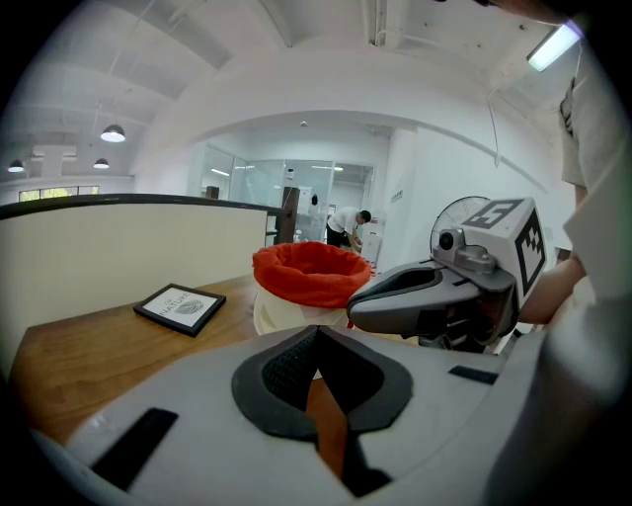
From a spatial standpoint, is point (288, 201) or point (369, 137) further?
point (369, 137)

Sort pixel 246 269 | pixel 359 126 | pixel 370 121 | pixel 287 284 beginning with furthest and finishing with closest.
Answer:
pixel 359 126
pixel 370 121
pixel 246 269
pixel 287 284

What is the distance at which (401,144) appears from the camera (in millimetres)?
1706

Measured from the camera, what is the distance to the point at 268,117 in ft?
4.573

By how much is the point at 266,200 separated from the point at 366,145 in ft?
9.019

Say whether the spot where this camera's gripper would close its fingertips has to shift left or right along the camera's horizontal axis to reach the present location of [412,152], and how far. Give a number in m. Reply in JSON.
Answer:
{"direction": "right", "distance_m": 1.028}

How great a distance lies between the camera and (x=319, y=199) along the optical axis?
11.046 ft

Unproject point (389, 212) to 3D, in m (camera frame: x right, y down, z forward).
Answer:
(1.120, -0.603, 2.110)

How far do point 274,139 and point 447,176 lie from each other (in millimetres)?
3742

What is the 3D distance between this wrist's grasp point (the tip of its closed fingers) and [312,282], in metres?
0.056

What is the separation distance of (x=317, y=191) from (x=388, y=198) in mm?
1660

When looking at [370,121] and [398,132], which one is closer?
[370,121]

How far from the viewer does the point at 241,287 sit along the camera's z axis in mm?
458

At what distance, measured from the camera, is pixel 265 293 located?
190 mm

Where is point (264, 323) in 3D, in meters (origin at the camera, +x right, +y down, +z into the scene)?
(-0.078, 0.107, 0.204)

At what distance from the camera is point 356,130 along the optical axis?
271.6 cm

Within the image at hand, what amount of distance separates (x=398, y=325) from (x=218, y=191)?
8.699 ft

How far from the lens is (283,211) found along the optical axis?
4.815 ft

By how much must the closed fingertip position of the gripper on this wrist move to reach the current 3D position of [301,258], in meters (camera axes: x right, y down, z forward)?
(-0.040, -0.040, 0.207)

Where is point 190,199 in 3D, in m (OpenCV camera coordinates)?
(-0.522, -0.220, 0.488)

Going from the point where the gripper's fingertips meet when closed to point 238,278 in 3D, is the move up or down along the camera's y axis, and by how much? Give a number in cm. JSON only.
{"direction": "down", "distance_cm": 4.3}

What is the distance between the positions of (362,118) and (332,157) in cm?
191.8

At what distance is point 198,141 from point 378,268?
3835 millimetres

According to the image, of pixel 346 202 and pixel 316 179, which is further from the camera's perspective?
pixel 346 202

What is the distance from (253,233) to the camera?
0.933 m

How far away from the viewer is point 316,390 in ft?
0.605

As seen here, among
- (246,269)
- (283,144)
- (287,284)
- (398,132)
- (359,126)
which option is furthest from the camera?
(283,144)
